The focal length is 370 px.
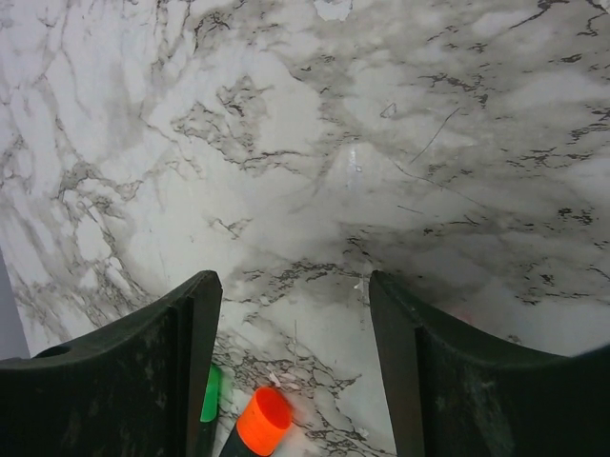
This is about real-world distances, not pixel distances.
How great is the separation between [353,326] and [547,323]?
0.246ft

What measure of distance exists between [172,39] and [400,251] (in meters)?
0.159

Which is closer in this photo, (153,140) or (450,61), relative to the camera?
(450,61)

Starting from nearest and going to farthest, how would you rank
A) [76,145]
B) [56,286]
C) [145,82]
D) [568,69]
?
[568,69] → [145,82] → [76,145] → [56,286]

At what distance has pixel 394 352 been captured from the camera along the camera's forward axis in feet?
0.349

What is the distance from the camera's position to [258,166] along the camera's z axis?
177mm

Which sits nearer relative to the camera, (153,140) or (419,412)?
(419,412)

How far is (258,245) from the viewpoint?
0.620 feet

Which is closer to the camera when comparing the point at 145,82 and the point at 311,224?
the point at 311,224

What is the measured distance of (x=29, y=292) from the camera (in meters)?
0.444

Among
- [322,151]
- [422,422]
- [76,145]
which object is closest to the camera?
[422,422]

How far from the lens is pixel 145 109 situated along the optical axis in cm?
21.9

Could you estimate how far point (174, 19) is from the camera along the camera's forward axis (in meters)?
0.187

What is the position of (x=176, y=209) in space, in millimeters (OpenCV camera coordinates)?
(-79, -13, 224)

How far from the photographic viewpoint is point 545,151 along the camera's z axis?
109 mm

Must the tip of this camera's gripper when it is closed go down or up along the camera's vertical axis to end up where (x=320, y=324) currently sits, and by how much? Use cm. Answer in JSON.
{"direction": "down", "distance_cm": 2.5}

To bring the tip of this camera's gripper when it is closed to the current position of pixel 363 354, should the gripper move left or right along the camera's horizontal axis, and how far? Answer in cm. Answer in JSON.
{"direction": "right", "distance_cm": 3.1}

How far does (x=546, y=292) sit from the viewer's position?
11.7 cm

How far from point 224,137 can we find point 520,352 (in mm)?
158

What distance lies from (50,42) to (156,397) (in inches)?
11.63

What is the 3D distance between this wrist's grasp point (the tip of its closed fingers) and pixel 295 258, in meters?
0.028

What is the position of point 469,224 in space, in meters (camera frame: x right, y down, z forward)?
(0.055, -0.002, 0.126)

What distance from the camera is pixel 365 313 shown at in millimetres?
160

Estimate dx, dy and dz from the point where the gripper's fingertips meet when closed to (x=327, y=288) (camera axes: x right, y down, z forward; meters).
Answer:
(0.015, 0.007, 0.020)

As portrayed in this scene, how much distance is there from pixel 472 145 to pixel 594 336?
0.227 feet

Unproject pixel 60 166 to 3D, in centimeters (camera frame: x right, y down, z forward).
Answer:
(-20.6, -5.4, 30.7)

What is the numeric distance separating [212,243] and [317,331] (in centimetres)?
7.9
